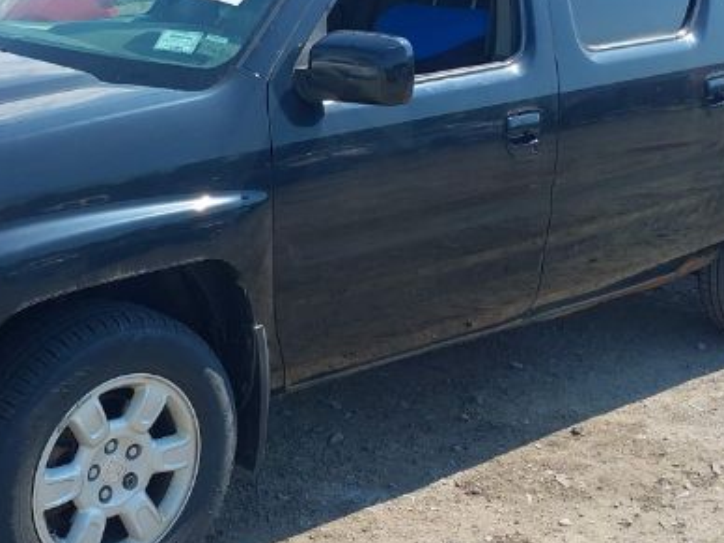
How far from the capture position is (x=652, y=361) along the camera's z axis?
18.9 feet

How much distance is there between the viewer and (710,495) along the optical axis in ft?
14.9

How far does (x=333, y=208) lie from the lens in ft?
12.6

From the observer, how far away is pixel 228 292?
3.70m

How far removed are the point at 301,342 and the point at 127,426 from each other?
651 mm

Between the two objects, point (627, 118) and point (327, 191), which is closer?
point (327, 191)

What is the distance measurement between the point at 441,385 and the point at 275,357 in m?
1.57

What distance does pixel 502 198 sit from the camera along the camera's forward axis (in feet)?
14.2

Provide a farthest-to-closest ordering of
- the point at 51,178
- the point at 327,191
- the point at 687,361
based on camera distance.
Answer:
the point at 687,361 → the point at 327,191 → the point at 51,178

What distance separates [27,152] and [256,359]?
0.91m

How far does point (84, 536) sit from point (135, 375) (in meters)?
0.43

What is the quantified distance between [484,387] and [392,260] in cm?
141

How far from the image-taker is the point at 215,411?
143 inches

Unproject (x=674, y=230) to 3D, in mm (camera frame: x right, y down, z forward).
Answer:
(1124, -152, 5120)

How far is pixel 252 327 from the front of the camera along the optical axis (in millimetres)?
3699

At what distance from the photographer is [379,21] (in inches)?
180

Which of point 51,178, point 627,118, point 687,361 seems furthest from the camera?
point 687,361

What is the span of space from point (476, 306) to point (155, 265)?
136 centimetres

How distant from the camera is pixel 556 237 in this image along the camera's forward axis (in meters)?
4.57

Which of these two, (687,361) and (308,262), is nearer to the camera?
(308,262)

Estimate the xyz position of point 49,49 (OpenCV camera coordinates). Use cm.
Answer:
(-92, -66, 394)

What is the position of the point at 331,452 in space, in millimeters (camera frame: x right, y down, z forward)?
(-108, 615, 4673)

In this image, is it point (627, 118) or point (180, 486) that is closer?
point (180, 486)
